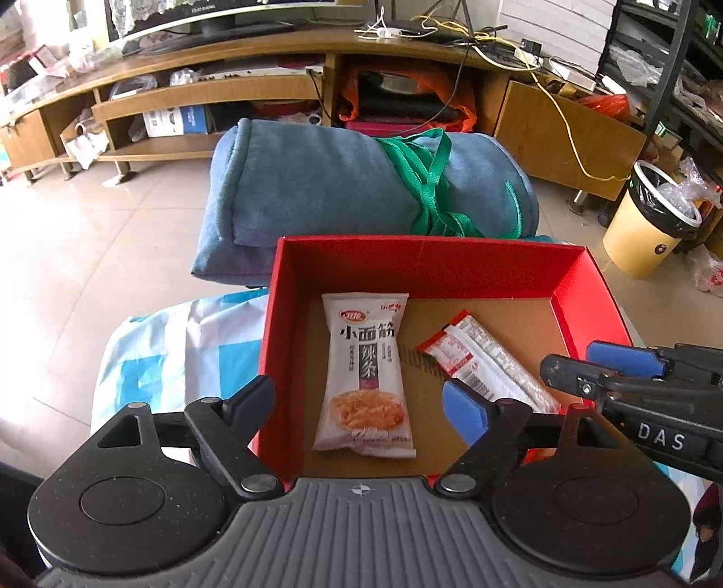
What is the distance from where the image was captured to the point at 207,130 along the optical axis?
77.9 cm

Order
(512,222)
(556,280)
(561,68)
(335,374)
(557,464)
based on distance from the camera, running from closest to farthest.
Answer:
(557,464) < (335,374) < (556,280) < (512,222) < (561,68)

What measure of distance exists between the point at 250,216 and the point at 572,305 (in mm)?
312

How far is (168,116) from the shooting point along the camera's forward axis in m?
0.74

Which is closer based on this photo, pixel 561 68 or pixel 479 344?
pixel 479 344

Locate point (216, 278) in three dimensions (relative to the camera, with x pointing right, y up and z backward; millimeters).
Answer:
(-128, 24, -278)

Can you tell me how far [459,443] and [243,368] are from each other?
0.18m

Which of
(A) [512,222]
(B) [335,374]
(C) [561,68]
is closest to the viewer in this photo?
(B) [335,374]

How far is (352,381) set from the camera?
9.46 inches

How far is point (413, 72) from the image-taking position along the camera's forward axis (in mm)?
660

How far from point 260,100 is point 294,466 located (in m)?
0.96

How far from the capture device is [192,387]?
0.25 m

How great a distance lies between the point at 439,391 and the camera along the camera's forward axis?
0.843ft

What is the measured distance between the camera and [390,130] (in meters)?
0.71

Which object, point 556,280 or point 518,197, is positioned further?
point 518,197

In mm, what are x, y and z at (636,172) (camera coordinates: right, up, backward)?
(725, 352, -616)

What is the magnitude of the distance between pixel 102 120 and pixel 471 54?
1000 mm

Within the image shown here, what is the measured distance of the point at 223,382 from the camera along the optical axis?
0.26 m

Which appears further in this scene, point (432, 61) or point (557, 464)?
point (432, 61)

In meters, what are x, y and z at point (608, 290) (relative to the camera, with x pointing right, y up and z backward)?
(0.217, 0.014, -0.240)

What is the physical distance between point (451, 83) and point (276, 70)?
0.41m

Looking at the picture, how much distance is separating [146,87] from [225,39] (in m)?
0.25

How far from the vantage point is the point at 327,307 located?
0.28 m
